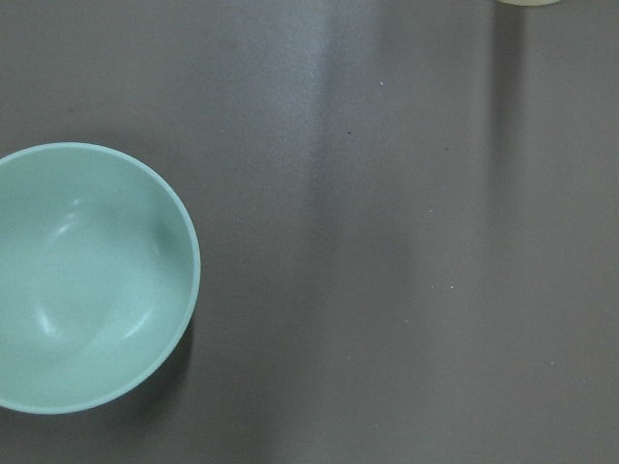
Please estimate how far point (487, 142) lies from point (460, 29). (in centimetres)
8.8 cm

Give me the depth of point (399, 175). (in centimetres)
30.7 cm

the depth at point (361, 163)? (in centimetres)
30.6 cm

